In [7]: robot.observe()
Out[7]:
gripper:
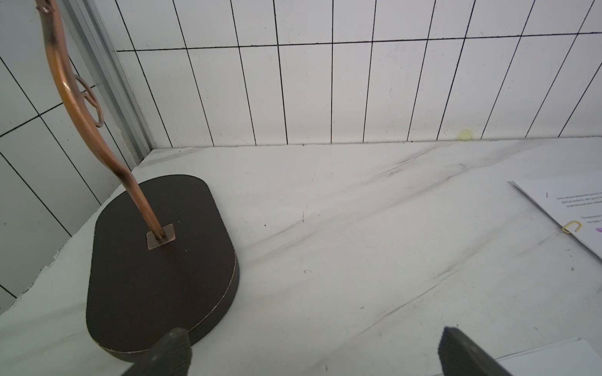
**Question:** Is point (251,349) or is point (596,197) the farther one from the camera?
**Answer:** point (596,197)

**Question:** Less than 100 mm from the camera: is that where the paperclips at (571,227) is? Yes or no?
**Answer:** no

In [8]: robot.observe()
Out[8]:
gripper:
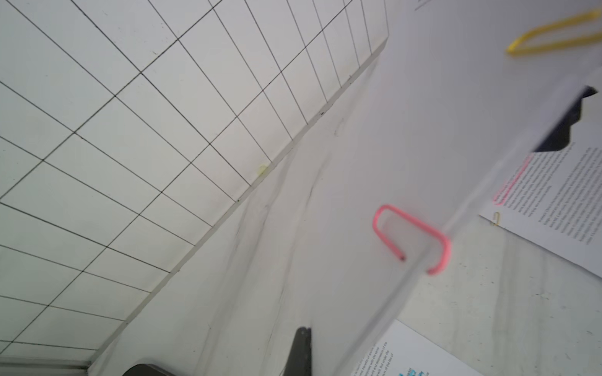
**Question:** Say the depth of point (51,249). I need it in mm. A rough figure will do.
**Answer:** 450 mm

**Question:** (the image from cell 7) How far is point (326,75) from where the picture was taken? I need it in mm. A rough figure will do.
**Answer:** 395 mm

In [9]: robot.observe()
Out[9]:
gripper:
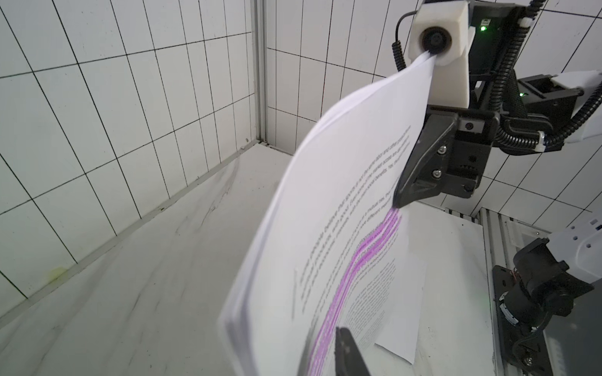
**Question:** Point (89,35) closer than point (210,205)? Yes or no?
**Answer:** yes

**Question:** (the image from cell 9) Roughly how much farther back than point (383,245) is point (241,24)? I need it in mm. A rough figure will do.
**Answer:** 509 mm

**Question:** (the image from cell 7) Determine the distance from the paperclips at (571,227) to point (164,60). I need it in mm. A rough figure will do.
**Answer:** 547 mm

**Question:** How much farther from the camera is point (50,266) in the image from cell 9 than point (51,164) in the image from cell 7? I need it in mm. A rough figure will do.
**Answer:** 137 mm

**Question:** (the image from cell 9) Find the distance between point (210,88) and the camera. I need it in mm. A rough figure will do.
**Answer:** 660 mm

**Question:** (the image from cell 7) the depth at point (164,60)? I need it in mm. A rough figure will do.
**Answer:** 394 mm

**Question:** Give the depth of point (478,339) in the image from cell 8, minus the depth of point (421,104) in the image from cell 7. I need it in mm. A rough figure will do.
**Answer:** -106 mm

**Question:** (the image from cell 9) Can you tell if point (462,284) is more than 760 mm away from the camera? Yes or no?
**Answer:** no

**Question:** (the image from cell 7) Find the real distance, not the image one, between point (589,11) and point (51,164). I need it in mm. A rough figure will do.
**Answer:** 713 mm

